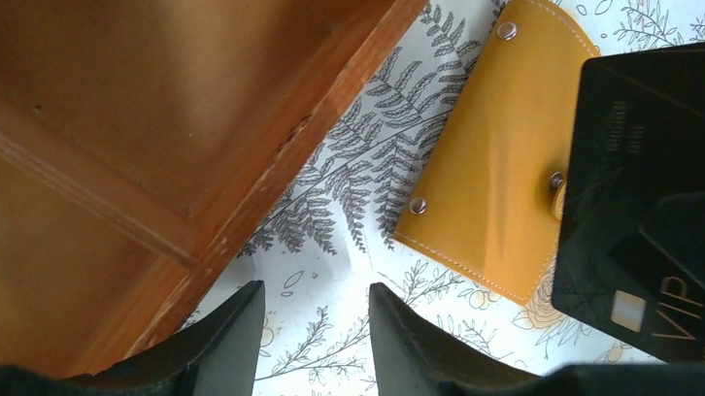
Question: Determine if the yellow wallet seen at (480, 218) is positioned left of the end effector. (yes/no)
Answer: No

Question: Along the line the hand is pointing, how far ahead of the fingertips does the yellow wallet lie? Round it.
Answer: About 1 in

